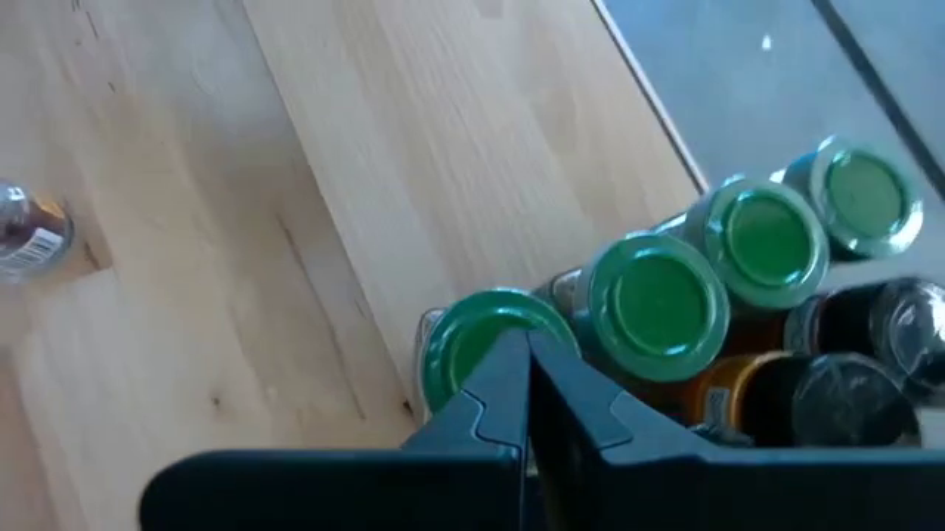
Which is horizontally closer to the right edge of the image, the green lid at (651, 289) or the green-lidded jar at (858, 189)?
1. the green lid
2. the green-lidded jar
2
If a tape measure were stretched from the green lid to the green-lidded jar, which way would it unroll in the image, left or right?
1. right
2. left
1
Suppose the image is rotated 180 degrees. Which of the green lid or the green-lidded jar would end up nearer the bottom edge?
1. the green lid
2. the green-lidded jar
2
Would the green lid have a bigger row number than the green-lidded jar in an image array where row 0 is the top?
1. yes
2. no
1
